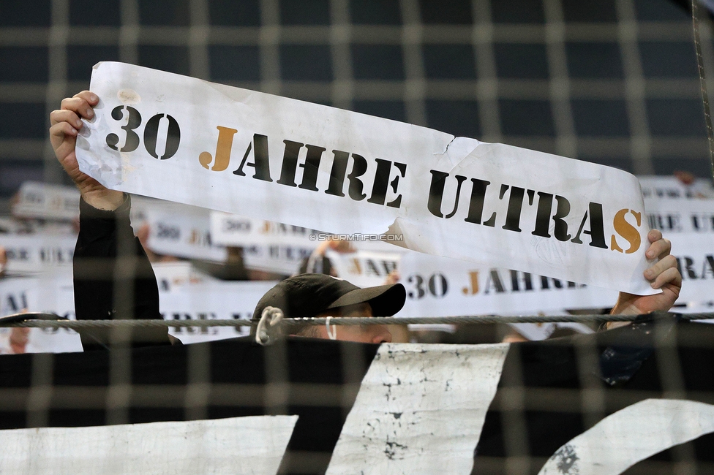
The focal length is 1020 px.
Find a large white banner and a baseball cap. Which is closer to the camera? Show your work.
Large white banner: at (362, 176), depth ~ 162.8 cm
Baseball cap: at (328, 296), depth ~ 188.4 cm
Comparison: 162.8 < 188.4
Answer: large white banner
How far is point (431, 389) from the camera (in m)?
1.525
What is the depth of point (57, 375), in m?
1.520
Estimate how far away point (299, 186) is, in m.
1.623
